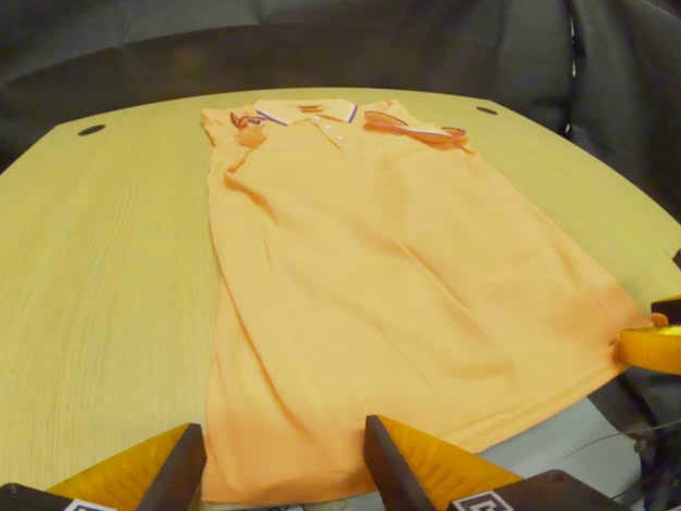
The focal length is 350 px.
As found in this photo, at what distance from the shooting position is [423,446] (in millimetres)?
112

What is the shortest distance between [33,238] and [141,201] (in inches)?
5.02

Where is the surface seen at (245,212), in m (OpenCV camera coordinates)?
(-0.083, -0.044, 0.295)

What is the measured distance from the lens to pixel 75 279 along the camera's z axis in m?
0.21

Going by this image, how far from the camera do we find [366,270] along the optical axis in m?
0.25

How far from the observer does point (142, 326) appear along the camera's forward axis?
18.9 cm

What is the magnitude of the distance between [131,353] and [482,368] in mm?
214

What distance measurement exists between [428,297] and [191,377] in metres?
0.16

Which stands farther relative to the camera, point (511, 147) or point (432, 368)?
point (511, 147)

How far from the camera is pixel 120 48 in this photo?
1.772 feet

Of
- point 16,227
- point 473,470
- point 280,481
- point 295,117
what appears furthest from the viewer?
point 295,117

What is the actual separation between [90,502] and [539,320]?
278 mm

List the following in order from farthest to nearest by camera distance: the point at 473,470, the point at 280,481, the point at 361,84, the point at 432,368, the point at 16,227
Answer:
the point at 361,84 → the point at 16,227 → the point at 432,368 → the point at 280,481 → the point at 473,470

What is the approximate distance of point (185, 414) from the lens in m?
0.15

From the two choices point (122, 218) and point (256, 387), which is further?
point (122, 218)

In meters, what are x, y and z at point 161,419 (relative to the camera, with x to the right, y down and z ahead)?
(-0.090, 0.098, 0.143)

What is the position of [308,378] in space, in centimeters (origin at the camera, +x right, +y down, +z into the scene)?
(-1.6, 7.4, 17.4)

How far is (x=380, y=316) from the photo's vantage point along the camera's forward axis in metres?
0.21

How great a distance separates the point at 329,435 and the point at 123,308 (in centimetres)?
16.3

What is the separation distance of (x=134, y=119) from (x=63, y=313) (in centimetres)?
55.5

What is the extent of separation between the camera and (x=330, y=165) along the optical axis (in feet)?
1.27

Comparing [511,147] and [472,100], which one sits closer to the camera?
[511,147]

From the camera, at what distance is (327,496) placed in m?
0.13
